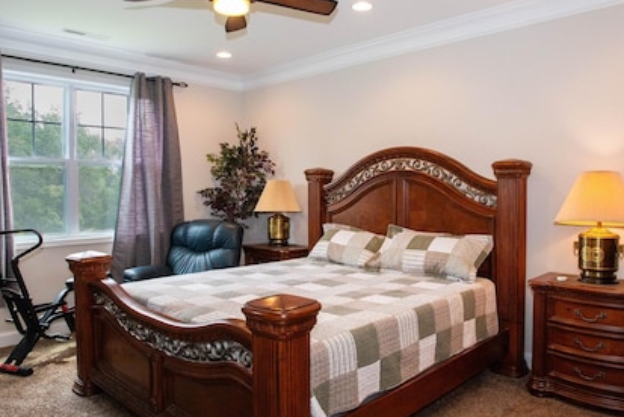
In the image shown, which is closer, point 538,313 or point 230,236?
point 538,313

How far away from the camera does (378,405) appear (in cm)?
223

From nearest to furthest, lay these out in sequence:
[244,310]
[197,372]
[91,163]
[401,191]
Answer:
1. [244,310]
2. [197,372]
3. [401,191]
4. [91,163]

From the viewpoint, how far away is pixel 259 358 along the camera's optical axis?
174 centimetres

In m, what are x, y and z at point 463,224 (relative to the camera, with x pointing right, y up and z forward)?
(1.12, -0.12, 3.58)

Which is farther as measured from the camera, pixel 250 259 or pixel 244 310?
pixel 250 259

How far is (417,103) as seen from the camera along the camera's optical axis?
4017mm

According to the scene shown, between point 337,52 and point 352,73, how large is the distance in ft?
0.78

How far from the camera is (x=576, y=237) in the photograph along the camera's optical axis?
3.18 meters

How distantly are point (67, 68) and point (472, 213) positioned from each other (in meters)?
3.68

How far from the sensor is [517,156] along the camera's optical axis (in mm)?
3451

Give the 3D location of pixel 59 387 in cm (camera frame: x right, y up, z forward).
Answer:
(-162, -115, 319)

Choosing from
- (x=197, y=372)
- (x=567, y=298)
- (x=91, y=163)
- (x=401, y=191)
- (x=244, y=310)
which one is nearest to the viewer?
(x=244, y=310)

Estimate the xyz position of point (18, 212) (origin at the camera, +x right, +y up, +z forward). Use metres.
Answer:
(-2.51, -0.03, 4.28)

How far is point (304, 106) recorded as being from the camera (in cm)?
497

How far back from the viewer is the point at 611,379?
8.74 ft

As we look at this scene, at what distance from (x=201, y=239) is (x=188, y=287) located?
170 centimetres

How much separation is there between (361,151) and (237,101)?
1910 mm

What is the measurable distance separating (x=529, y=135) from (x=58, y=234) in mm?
4040

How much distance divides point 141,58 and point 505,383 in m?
4.22

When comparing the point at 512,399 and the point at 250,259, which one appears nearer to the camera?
the point at 512,399

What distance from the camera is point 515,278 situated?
3.29 meters

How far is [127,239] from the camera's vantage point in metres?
4.58
